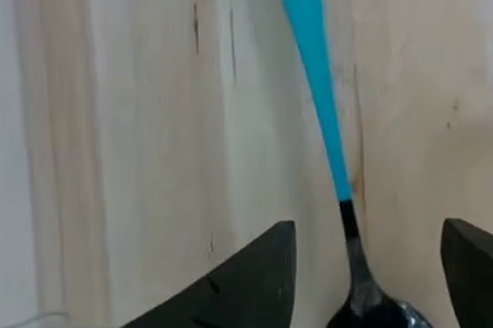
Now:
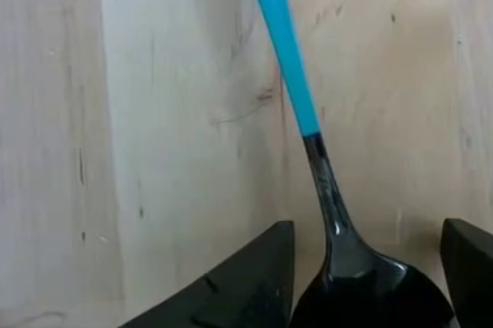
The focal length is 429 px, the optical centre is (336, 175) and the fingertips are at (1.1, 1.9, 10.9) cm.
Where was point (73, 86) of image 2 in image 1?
[205, 179]
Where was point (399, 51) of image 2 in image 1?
[452, 151]
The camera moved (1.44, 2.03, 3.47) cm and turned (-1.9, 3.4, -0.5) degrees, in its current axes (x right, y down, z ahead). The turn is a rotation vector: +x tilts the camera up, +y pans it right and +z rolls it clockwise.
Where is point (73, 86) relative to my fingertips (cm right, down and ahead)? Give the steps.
Match in image 1: (205, 179)
Lens distortion: small
Corrected for the turn = (205, 179) rotated by (1.9, -3.4, 0.5) degrees = (177, 163)
Shift in x = 177 - 73 = 104 px
Pixels from centre = 177 - 336 = -159 px
Depth = (focal length * move right - pixels from centre * move ahead) / shift = (429 * 1.44 - (-159) * 3.47) / 104 = (617.76 - (-551.73)) / 104 = 1169.49 / 104 = 11.2 cm
Right of the camera = (x - centre x) * depth / focal length = (73 - 336) * 11.2 / 429 = -6.9 cm
Down from the camera = (y - centre y) * depth / focal length = (86 - 175) * 11.2 / 429 = -2.3 cm
Offset = (right, down, depth) - fingertips = (-6.9, -2.3, 11.2) - (1.1, 1.9, 10.9) = (-8.0, -4.2, 0.3) cm
Would closing now pinch that exact spot? no
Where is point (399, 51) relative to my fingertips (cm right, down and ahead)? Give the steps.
Match in image 1: (452, 151)
Lens distortion: small
Corrected for the turn = (452, 151) rotated by (1.9, -3.4, 0.5) degrees = (426, 138)
Shift in y = 138 - 51 = 87 px
Pixels from centre = 138 - 175 = -37 px
Depth = (focal length * move down - pixels from centre * move ahead) / shift = (429 * 2.03 - (-37) * 3.47) / 87 = (870.87 - (-128.39)) / 87 = 999.26 / 87 = 11.5 cm
Right of the camera = (x - centre x) * depth / focal length = (399 - 336) * 11.5 / 429 = 1.7 cm
Down from the camera = (y - centre y) * depth / focal length = (51 - 175) * 11.5 / 429 = -3.3 cm
Offset = (right, down, depth) - fingertips = (1.7, -3.3, 11.5) - (1.1, 1.9, 10.9) = (0.6, -5.2, 0.6) cm
Would closing now pinch that exact spot? no
